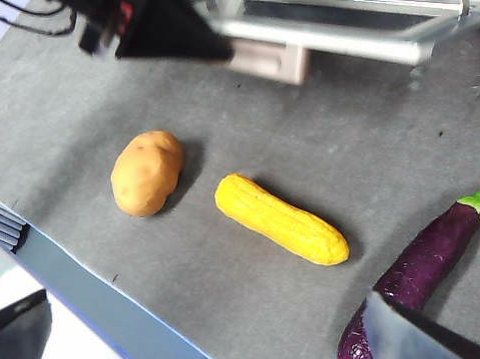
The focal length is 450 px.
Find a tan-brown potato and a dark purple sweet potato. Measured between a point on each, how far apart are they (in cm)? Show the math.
Tan-brown potato: at (147, 172), depth ≈ 43.2 cm
Dark purple sweet potato: at (416, 276), depth ≈ 29.9 cm
Gap in the image plane ≈ 21.3 cm
Depth gap = 43.2 - 29.9 = 13.3 cm
Total distance = sqrt(gap in the image plane^2 + depth gap^2) = sqrt(21.3^2 + 13.3^2) = 25.1 cm
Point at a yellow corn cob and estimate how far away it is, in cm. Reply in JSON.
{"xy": [280, 218], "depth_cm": 36.1}
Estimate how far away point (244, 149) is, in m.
0.451
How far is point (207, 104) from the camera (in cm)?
50.2
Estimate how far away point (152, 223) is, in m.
0.468
